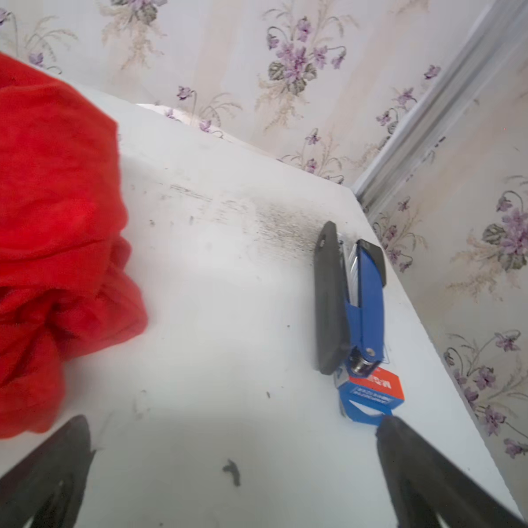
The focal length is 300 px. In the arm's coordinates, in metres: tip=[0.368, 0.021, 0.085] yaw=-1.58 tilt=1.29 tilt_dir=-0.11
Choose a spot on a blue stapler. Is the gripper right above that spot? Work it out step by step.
Blue stapler: at (357, 293)
Where the gripper would land: (171, 488)
Offset right in the picture ≈ 0.136 m
Offset up in the picture ≈ 0.131 m
Picture right, in the arm's axes = (cos(yaw), sin(yaw)) = (cos(-1.58), sin(-1.58)) = (-0.009, -1.000)
Picture up, in the arm's axes = (-sin(yaw), cos(yaw)) = (1.000, -0.009)
Move = offset right × picture right + offset up × picture up = 0.136 × (-0.009, -1.000) + 0.131 × (1.000, -0.009) = (0.130, -0.137) m
Target = tip + move = (0.368, 0.021) + (0.130, -0.137) = (0.498, -0.116) m
Length of the move = √(0.130² + (-0.137)²) = 0.189 m
Lined up (within 0.02 m)? 0.189 ≥ 0.02, so no
